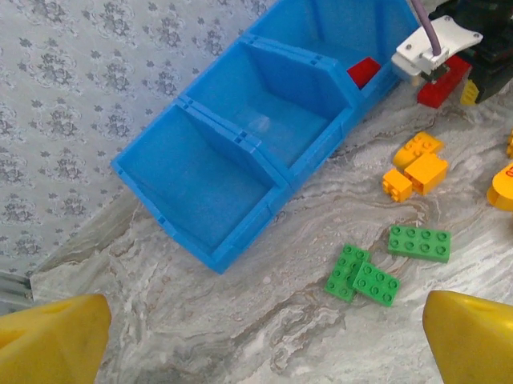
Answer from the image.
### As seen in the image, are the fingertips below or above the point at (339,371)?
In the image, the fingertips are above the point at (339,371).

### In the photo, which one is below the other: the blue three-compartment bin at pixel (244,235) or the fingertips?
The fingertips appear below the blue three-compartment bin at pixel (244,235) in the photo.

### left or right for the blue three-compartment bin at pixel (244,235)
I'd say left.

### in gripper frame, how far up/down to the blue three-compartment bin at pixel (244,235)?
Move 160 mm down.

